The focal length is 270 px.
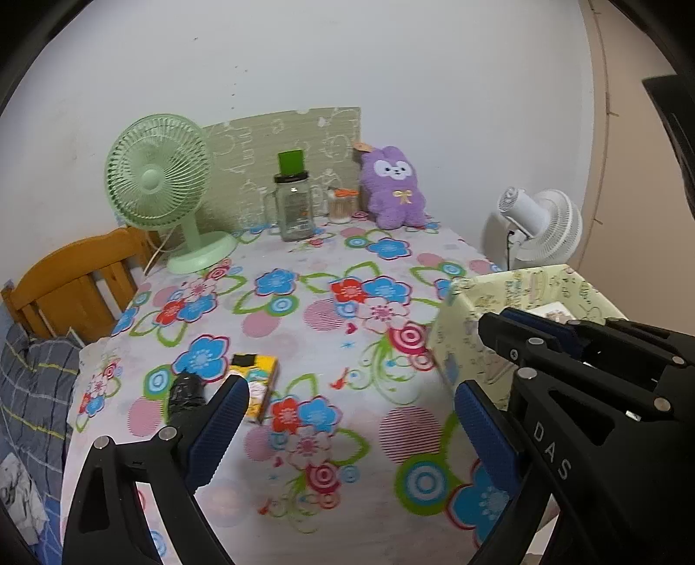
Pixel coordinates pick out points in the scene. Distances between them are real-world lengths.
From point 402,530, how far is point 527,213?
783 millimetres

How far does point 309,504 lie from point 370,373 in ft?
0.48

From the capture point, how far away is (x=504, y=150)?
2.161 feet

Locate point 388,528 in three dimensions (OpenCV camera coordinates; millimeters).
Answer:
(30, 171, 149)

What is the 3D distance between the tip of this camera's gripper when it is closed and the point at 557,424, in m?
0.10

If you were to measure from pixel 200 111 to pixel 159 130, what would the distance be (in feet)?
0.76

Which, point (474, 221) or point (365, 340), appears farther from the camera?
point (474, 221)

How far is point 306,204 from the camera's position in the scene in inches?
20.09

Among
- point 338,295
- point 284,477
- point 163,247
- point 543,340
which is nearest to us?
point 543,340

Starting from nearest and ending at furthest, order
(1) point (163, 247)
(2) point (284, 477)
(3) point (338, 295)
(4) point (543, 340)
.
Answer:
(4) point (543, 340), (2) point (284, 477), (3) point (338, 295), (1) point (163, 247)

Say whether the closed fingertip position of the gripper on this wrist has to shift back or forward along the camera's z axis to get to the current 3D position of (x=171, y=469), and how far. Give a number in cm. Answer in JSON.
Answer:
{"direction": "back", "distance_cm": 8.0}

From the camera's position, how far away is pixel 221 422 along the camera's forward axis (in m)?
0.08

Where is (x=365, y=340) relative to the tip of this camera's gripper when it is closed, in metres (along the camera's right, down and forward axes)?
(0.018, 0.008, 0.183)

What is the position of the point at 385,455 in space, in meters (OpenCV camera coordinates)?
(0.030, 0.130, 0.202)

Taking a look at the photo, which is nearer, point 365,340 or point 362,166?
point 365,340

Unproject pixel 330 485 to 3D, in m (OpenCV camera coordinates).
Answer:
(-0.016, 0.148, 0.182)

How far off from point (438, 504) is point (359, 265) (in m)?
0.37

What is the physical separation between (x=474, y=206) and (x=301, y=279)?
655 millimetres

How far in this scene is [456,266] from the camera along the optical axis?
1.457 ft

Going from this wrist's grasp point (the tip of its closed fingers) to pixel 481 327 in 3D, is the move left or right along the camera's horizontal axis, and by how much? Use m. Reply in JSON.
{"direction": "right", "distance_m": 0.076}

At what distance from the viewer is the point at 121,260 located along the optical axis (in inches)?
21.21

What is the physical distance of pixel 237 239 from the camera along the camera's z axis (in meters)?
0.58

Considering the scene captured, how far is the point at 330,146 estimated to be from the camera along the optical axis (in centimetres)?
57.2

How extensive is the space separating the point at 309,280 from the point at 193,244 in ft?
0.98

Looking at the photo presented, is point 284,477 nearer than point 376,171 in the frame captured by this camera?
Yes

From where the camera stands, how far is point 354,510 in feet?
0.54

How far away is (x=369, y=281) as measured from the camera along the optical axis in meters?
0.41
